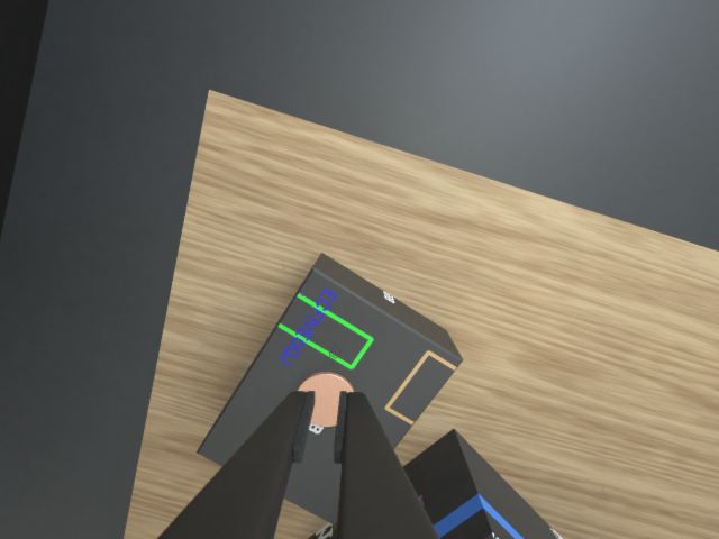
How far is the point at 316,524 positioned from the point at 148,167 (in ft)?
0.620

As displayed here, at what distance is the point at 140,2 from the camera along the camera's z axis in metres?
0.136

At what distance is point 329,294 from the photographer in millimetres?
130

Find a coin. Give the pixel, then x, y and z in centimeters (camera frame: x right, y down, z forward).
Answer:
[326, 395], at (-1.2, 4.7, 13.7)

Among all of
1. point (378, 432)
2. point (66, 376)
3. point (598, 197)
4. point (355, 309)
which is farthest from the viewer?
point (66, 376)

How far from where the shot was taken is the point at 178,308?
0.163 meters

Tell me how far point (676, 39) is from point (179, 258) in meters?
0.213

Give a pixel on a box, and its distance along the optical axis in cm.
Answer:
(346,346), 13.4 cm

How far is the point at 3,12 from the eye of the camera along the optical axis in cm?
31.3

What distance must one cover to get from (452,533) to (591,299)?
0.110 metres

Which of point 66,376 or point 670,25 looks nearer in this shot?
point 670,25

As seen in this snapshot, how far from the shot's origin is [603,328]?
0.537 feet

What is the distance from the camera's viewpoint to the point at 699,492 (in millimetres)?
183

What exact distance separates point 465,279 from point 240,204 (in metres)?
0.100

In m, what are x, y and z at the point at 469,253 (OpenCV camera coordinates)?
(0.047, -0.007, 0.156)

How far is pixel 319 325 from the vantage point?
5.21 inches

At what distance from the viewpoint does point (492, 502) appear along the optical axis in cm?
14.4

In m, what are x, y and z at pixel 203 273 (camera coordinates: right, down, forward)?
(-0.067, 0.002, 0.159)

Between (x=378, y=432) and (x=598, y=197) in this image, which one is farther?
(x=598, y=197)
